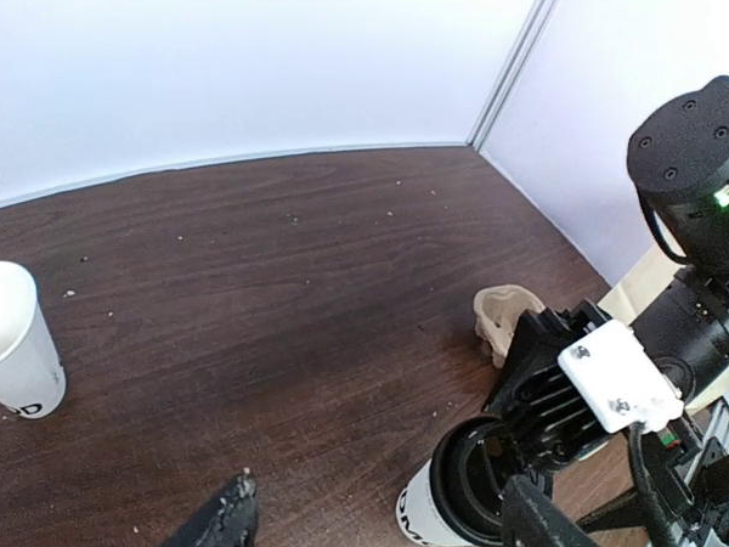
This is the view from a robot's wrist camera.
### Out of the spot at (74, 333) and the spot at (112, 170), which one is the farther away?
spot at (112, 170)

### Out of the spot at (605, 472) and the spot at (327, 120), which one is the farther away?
spot at (327, 120)

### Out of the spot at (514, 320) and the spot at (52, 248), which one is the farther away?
spot at (514, 320)

